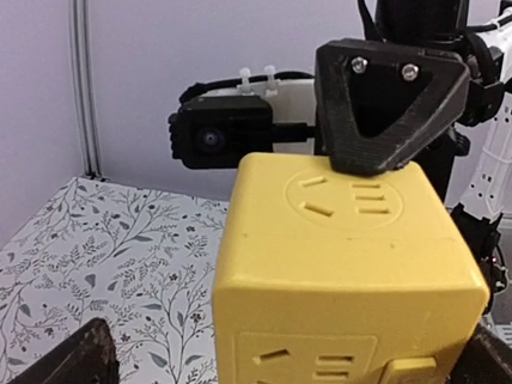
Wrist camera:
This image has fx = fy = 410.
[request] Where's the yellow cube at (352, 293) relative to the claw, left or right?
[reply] Right
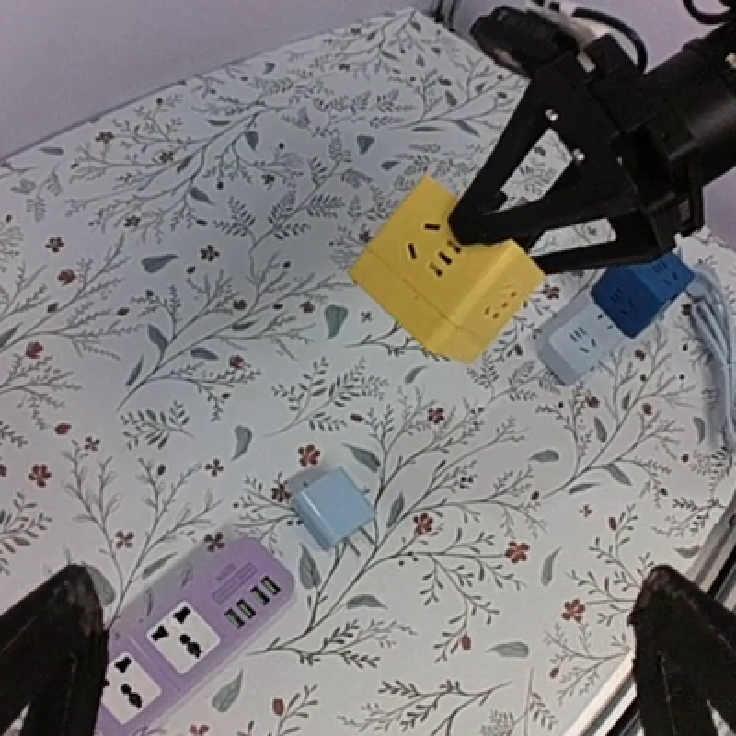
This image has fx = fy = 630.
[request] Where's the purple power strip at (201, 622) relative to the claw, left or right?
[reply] Left
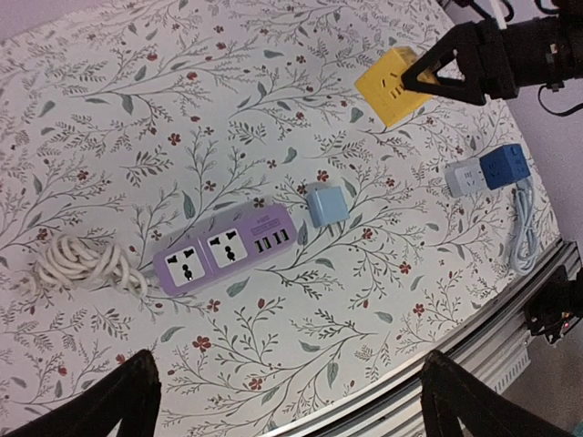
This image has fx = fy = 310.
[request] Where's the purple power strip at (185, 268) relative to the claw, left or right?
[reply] Left
